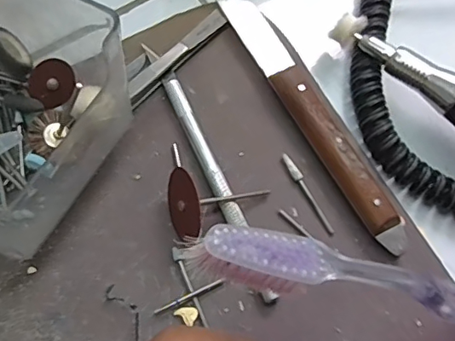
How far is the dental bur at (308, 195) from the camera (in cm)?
24.3
